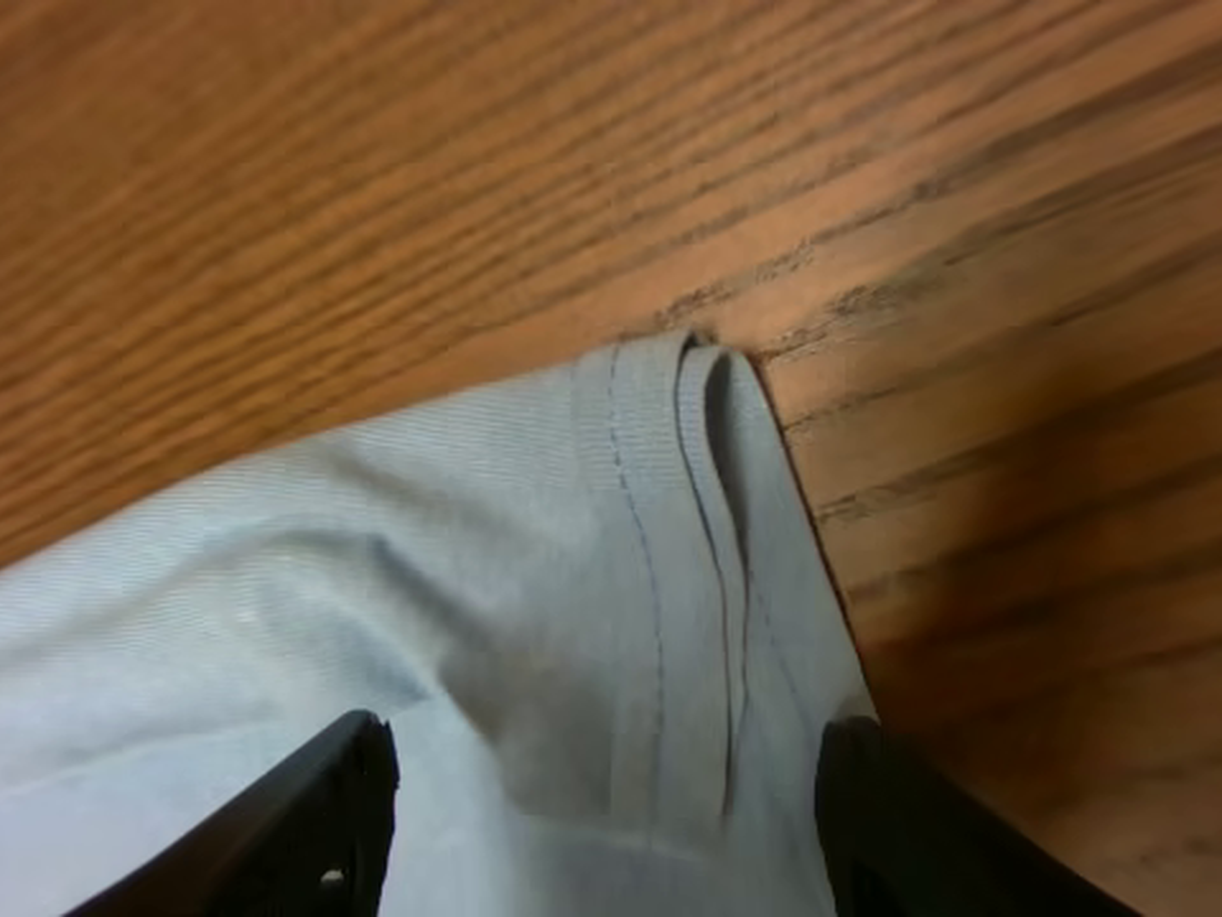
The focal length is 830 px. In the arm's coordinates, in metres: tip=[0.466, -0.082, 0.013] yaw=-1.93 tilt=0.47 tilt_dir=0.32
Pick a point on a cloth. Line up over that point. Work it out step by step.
Cloth: pixel (512, 569)
Where the gripper would land: (648, 697)
Gap right in the picture ≈ -0.020 m
Gap up in the picture ≈ 0.017 m
Picture right, in the arm's axes = (cos(yaw), sin(yaw)) = (cos(-1.93), sin(-1.93)) = (-0.352, -0.936)
Picture up, in the arm's axes = (-sin(yaw), cos(yaw)) = (0.936, -0.352)
Move = gap right × picture right + gap up × picture up = -0.020 × (-0.352, -0.936) + 0.017 × (0.936, -0.352) = (0.023, 0.013) m
New position = tip + move = (0.466, -0.082) + (0.023, 0.013) = (0.489, -0.069) m
Distance to move = √(0.023² + 0.013²) = 0.026 m
Lined up before moving (within 0.02 m)? 0.026 ≥ 0.02, so no
